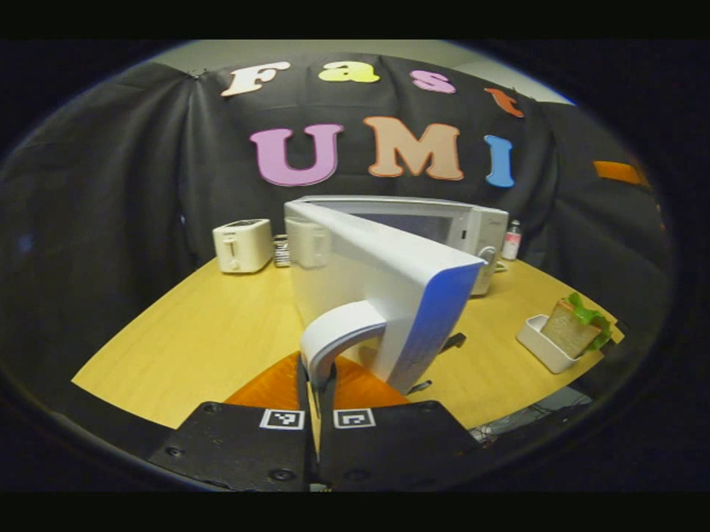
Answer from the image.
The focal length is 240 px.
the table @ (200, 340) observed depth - 30.5 centimeters.
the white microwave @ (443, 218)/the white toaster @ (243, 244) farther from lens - The white toaster.
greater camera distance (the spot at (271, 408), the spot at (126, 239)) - The spot at (126, 239).
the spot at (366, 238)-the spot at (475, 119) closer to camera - The spot at (366, 238).
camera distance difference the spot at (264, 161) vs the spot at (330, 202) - 30.6 centimeters.
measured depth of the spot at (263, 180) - 69.0 centimeters.
